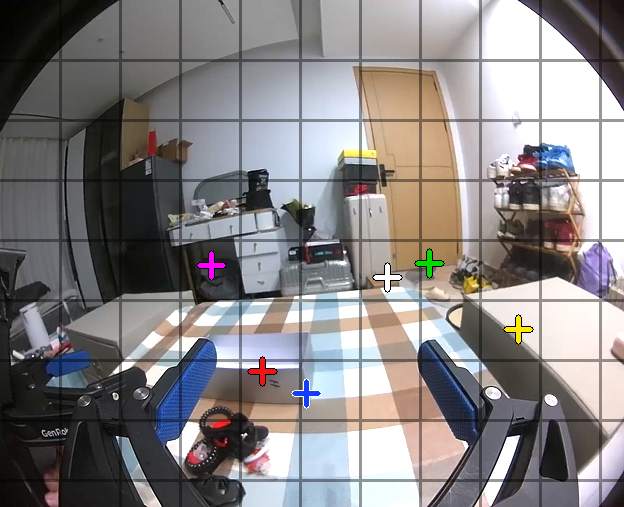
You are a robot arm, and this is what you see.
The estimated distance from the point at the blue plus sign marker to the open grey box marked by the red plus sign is 66mm.
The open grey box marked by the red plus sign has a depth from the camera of 282mm.
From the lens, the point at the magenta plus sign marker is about 2025mm away.
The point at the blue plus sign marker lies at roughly 288mm from the camera.
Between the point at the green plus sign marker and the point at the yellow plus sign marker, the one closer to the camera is the point at the yellow plus sign marker.
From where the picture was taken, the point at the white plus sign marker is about 1625mm away.
